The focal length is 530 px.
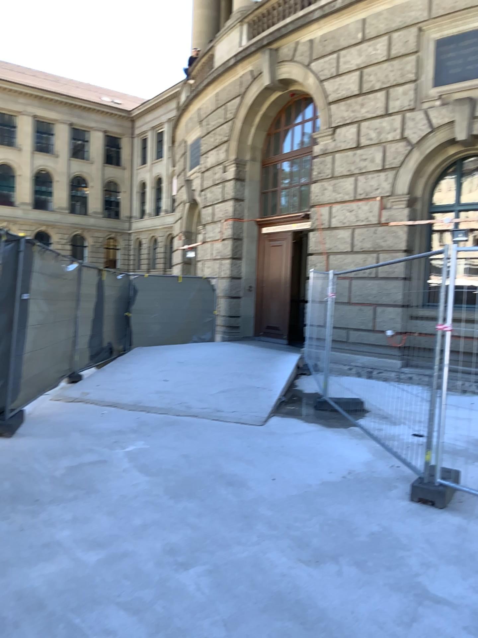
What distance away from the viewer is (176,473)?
434cm

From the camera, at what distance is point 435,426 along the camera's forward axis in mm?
4121

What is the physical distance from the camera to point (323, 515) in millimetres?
3674

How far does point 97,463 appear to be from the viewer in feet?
14.7

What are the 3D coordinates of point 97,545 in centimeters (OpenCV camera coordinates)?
(-82, 131, 304)

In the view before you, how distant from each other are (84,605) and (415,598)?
5.37 feet

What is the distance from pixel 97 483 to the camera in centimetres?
402

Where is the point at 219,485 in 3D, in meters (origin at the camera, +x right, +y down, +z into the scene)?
(-0.16, 1.31, 4.11)

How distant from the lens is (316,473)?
4.56 meters

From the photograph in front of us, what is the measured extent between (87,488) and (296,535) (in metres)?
1.60

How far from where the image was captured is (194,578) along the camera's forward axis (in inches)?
108

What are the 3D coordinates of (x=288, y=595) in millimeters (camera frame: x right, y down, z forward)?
(243, 1387, 2641)

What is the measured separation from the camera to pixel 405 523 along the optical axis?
3.63 metres

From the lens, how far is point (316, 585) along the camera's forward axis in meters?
2.75
